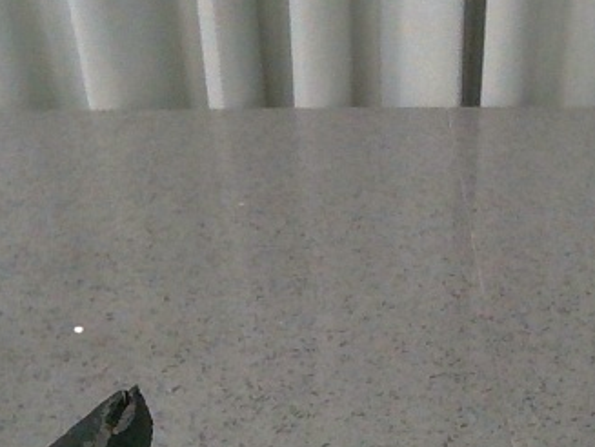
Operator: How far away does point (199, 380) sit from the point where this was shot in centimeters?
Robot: Roughly 35.5 centimeters
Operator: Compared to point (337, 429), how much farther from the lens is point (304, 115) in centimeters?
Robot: Roughly 35.3 centimeters
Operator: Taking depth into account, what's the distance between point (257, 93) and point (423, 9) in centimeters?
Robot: Roughly 18.2 centimeters
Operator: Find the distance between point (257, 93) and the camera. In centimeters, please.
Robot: Roughly 73.0 centimeters
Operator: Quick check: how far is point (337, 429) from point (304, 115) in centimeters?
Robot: Roughly 40.2 centimeters
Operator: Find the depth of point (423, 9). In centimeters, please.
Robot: Roughly 65.6 centimeters
